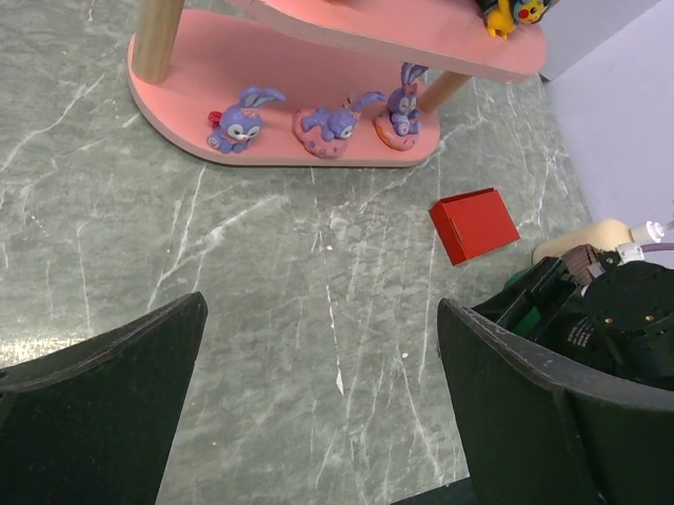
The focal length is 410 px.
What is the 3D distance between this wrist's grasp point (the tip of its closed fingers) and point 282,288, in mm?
259

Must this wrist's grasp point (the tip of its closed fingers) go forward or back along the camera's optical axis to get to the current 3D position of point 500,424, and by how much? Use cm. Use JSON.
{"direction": "back", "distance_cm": 5.9}

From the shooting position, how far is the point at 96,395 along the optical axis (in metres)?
0.08

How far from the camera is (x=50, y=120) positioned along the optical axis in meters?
0.35

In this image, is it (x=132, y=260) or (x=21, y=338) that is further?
(x=132, y=260)

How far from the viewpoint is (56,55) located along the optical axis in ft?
1.21

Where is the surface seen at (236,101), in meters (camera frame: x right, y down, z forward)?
(-0.100, -0.156, 0.416)

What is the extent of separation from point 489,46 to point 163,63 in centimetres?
29.1

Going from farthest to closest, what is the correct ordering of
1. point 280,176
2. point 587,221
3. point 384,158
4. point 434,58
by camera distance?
point 587,221
point 384,158
point 280,176
point 434,58

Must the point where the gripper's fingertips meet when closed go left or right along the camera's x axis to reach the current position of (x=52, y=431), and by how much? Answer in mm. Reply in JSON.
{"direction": "left", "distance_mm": 44}

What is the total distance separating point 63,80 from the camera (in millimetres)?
365

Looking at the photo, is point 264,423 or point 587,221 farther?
point 587,221

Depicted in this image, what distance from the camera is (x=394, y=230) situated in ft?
1.66

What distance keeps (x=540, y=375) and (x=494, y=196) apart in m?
0.56

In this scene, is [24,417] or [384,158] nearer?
[24,417]

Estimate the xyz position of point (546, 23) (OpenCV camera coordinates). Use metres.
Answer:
(0.398, -0.438, 0.771)

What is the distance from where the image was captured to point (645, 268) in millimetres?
270

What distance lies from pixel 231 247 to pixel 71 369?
0.32 m

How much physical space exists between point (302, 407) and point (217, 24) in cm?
40.2

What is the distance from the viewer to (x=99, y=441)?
0.279 feet

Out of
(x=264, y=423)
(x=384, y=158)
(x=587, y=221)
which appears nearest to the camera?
(x=264, y=423)

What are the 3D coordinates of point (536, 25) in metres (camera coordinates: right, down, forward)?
(0.217, -0.248, 0.441)

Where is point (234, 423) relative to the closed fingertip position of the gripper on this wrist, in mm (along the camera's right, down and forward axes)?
(-78, 122, 191)

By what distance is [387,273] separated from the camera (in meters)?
0.48

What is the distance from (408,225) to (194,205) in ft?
0.86

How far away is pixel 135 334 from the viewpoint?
103 millimetres

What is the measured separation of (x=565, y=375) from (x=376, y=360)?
0.36m
